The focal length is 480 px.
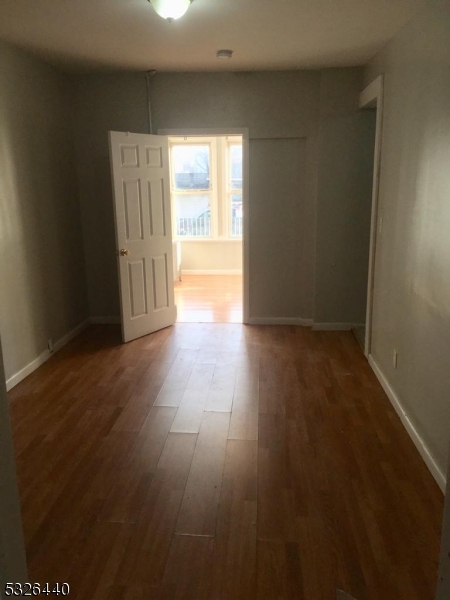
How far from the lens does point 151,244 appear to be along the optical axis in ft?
16.1

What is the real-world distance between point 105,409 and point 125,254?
1732 mm

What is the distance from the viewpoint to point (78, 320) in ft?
16.9

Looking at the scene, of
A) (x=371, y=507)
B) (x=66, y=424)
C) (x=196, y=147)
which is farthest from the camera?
(x=196, y=147)

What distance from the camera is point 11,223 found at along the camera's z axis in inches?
148

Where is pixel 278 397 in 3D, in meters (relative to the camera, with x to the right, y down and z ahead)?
(0.39, 0.72, 3.53)

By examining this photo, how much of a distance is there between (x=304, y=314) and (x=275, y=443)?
254cm

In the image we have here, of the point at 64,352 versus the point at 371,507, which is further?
the point at 64,352

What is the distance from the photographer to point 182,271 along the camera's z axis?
329 inches

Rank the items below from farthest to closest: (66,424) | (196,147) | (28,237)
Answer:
1. (196,147)
2. (28,237)
3. (66,424)

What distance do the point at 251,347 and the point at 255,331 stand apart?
0.52 metres

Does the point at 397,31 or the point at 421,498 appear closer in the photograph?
the point at 421,498

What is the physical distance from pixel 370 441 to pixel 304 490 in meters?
0.66

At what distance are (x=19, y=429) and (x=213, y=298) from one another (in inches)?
149

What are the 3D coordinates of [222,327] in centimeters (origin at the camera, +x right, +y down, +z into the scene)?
(-3, 30, 527)

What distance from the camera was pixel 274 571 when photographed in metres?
1.96

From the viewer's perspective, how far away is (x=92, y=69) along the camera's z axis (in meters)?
4.58

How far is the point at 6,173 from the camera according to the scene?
3.69m

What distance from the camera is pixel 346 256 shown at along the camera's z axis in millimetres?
4941

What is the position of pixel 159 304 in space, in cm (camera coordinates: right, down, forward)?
(-70, 5, 514)

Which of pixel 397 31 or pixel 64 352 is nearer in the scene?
pixel 397 31

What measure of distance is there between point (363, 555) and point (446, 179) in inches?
71.5

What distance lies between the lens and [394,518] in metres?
2.25
